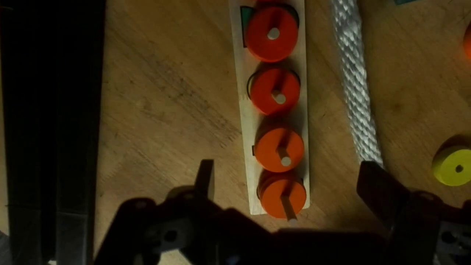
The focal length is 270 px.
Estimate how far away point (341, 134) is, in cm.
23.1
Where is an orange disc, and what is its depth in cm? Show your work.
Pixel: (272, 28)
Edge pixels: (246, 31), (297, 37)
Span in pixels = sqrt((297 - 246)^2 + (37 - 31)^2) = 51 px
Real span ≈ 3.5 cm
Depth = focal length * real span / span in pixels = 270 * 3.5 / 51 = 18.5 cm
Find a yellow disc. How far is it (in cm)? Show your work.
Pixel: (452, 160)
Edge pixels: (451, 147), (451, 186)
Span in pixels = 186 - 147 = 39 px
Real span ≈ 3.6 cm
Depth = focal length * real span / span in pixels = 270 * 3.6 / 39 = 24.9 cm
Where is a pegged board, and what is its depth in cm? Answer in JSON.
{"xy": [247, 63], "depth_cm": 19.9}
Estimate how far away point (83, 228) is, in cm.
23.6
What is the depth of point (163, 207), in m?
0.12
